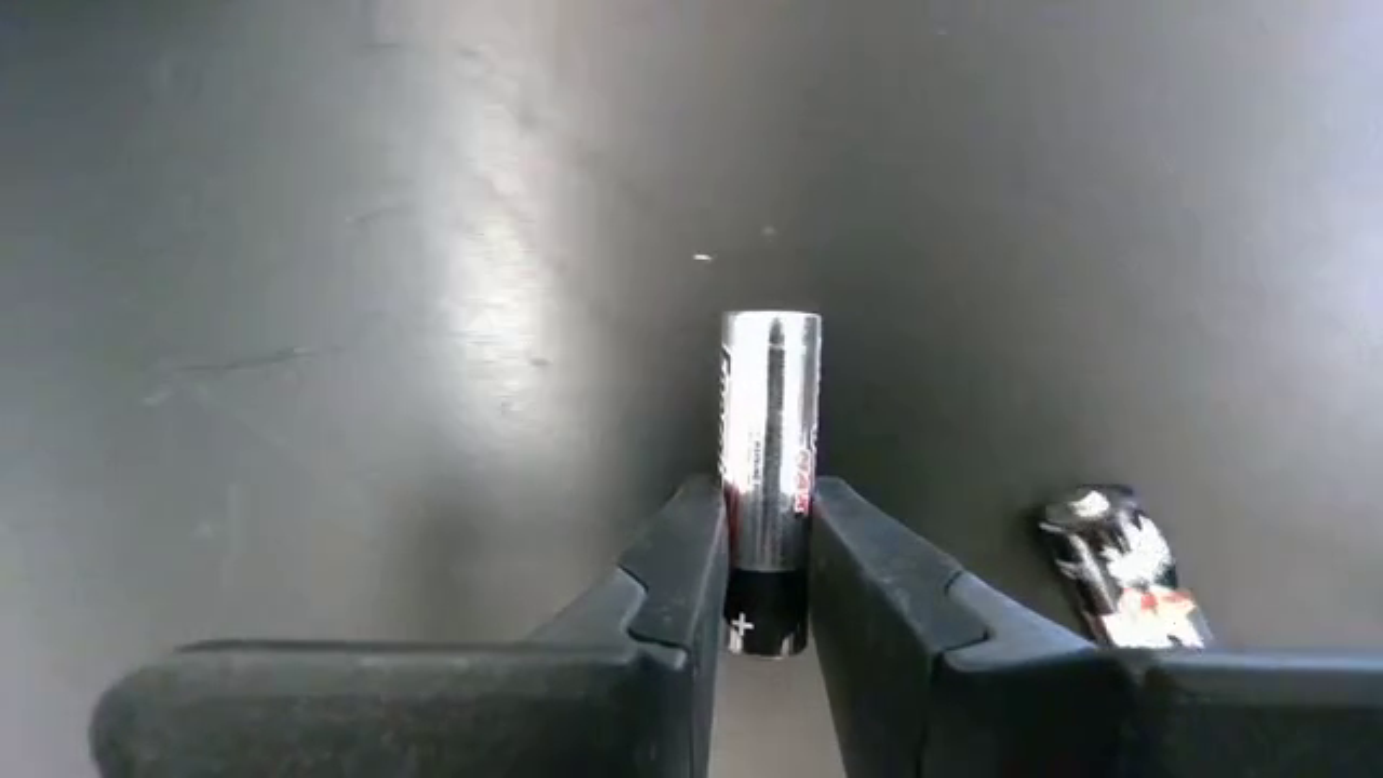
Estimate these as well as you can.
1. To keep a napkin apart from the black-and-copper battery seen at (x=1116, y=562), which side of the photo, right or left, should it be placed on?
Left.
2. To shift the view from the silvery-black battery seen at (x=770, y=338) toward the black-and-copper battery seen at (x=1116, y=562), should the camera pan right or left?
Right.
